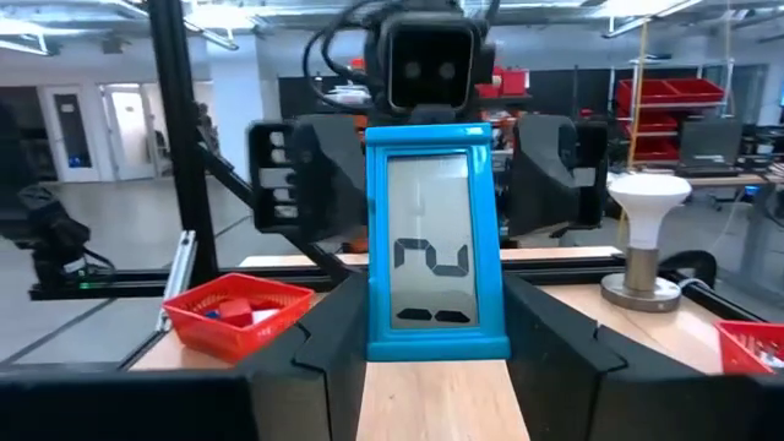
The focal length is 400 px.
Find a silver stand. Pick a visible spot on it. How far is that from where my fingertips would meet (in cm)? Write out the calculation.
Where the fingertips would meet: pixel (433, 290), depth: about 10.9 cm
Silver stand: pixel (635, 289), depth: about 55.2 cm
Ahead = object depth - fingertip depth = 55.2 - 10.9 = 44.3 cm
Right of the fingertips: about 32.6 cm
Down from the fingertips: about 7.5 cm
Distance = sqrt(ahead^2 + right^2 + down^2) = sqrt(44.3^2 + 32.6^2 + 7.5^2) = 55.5 cm
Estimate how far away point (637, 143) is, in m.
3.310
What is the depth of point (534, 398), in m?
0.080
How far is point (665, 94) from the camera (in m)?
3.810
